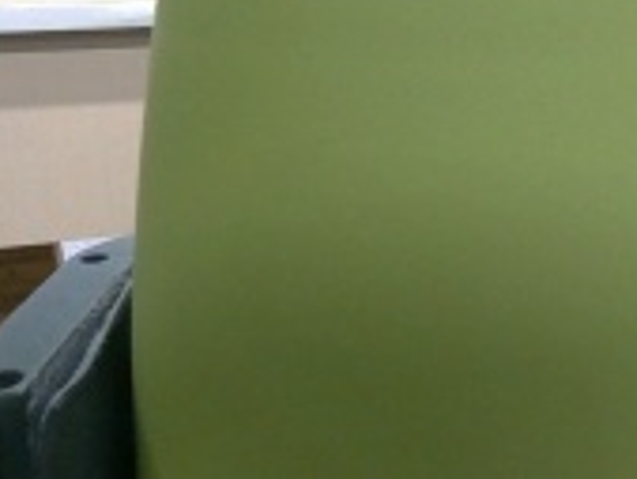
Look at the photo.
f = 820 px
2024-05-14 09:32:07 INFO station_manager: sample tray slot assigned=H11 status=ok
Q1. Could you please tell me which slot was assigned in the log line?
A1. Slot H11

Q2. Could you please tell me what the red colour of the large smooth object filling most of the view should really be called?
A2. Green

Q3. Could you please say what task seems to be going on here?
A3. The task isn't clear, as one object held very close to the camera blocks most of the view.

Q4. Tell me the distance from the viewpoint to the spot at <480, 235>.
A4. It's roughly 60 mm from the lens.

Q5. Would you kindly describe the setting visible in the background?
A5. It looks like an indoor space with a plain beige surface in the background.

